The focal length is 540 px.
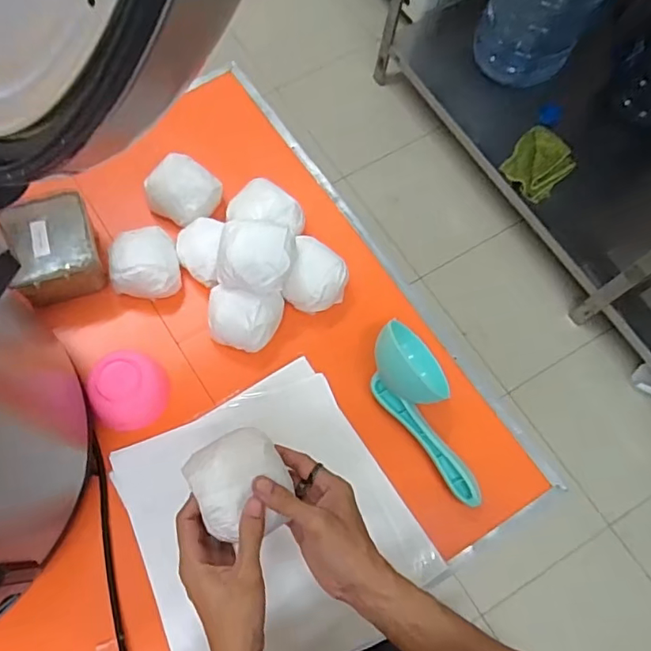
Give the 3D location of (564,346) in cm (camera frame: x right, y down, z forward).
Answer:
(64.2, 6.8, 155.2)

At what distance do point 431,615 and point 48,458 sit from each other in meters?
0.364

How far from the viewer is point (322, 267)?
2.008ft

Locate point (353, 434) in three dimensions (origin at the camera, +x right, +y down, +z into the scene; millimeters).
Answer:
(27, 122, 584)

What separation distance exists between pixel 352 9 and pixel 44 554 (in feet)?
6.033

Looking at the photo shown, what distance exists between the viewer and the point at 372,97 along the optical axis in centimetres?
180.9

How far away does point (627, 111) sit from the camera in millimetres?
1603

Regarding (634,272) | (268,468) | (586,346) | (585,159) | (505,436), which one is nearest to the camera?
(268,468)

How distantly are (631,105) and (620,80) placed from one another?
0.073 metres

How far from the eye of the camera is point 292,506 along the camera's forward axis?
402 millimetres

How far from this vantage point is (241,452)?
1.336 ft

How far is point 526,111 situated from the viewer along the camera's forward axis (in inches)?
67.62

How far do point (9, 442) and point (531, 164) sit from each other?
142.0cm

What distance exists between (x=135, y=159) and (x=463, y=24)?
4.517ft

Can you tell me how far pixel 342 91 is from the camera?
1866 mm

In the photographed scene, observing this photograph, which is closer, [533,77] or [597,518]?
[597,518]

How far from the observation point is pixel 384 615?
1.252 ft

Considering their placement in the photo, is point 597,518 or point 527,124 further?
point 527,124

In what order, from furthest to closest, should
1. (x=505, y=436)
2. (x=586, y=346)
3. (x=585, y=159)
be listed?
1. (x=585, y=159)
2. (x=586, y=346)
3. (x=505, y=436)

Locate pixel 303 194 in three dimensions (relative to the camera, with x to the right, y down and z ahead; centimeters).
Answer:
(-3.3, -15.9, 69.2)

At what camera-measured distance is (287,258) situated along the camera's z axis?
579mm

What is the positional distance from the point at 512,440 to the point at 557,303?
1.044m

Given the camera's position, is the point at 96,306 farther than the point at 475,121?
No
